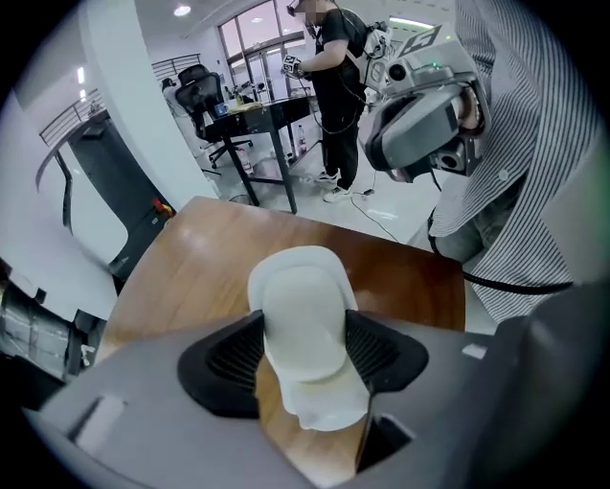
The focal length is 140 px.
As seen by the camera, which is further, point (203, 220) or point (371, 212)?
point (371, 212)

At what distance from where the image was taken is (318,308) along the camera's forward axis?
0.306 feet

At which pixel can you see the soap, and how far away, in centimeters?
[305, 321], 9.2 centimeters

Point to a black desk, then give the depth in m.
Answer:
(249,121), 0.657 m

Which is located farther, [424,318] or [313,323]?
[424,318]

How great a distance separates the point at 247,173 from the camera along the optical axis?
1120mm

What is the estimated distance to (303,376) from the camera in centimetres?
8.8

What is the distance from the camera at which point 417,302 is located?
15.3 centimetres

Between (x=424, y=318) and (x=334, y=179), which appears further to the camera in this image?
(x=334, y=179)

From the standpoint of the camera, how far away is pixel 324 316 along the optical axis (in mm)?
92

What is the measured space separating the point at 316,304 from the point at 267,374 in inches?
4.93

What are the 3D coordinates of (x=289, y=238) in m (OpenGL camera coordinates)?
(-0.025, 0.010, -0.232)

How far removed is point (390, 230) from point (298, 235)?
0.932m

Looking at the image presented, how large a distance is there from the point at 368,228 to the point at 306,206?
49.6 cm

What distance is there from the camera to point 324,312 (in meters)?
0.093

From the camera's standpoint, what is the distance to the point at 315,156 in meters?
1.536

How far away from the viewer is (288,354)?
0.298 ft

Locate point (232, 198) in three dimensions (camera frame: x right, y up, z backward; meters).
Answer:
(-0.641, 0.401, -1.162)

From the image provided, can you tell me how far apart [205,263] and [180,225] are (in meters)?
0.164
